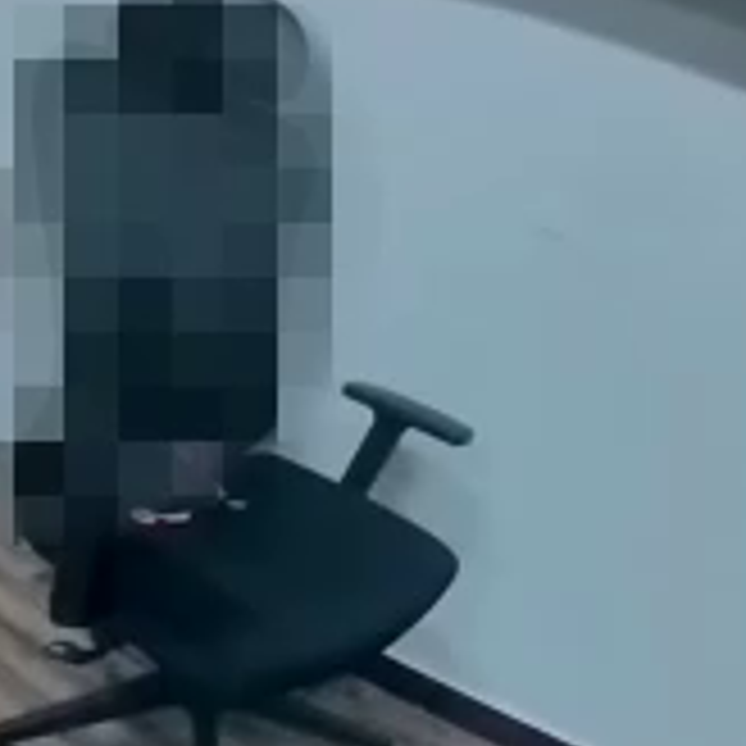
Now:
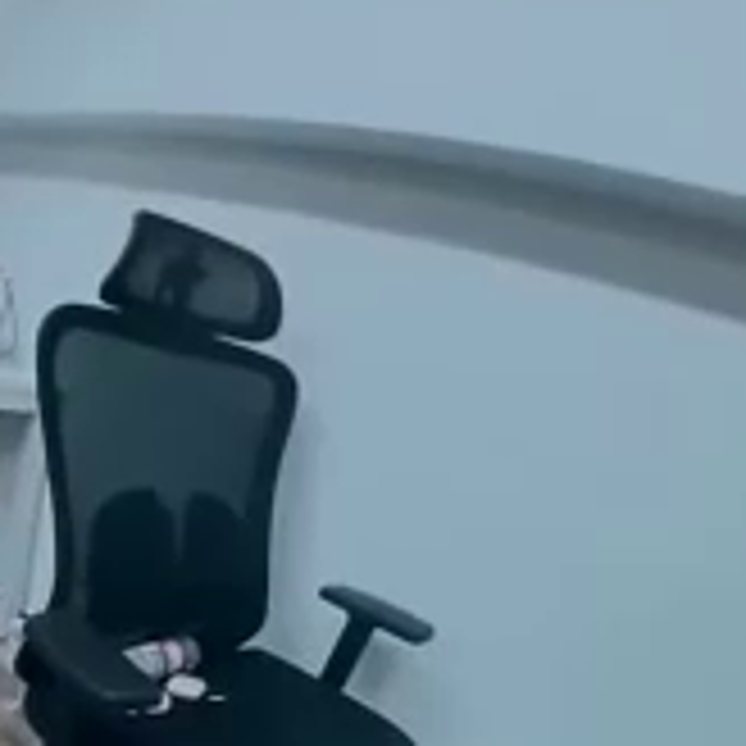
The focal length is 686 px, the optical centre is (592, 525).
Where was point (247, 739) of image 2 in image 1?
[267, 552]
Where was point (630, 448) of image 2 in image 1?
[691, 244]
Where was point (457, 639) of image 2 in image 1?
[489, 444]
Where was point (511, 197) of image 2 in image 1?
out of view
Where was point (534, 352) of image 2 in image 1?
[590, 132]
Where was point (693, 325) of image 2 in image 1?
out of view
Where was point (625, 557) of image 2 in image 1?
[678, 360]
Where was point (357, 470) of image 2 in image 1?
[375, 256]
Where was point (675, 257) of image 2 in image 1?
out of view
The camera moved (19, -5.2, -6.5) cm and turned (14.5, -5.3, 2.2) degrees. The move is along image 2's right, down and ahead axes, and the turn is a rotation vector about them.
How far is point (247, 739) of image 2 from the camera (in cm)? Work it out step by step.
Match in image 1: (267, 552)
Lens distortion: too large to triangulate
Depth ≈ 101.5 cm
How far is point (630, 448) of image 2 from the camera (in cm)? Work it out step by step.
Match in image 1: (691, 244)
Lens distortion: too large to triangulate
Depth ≈ 121.9 cm
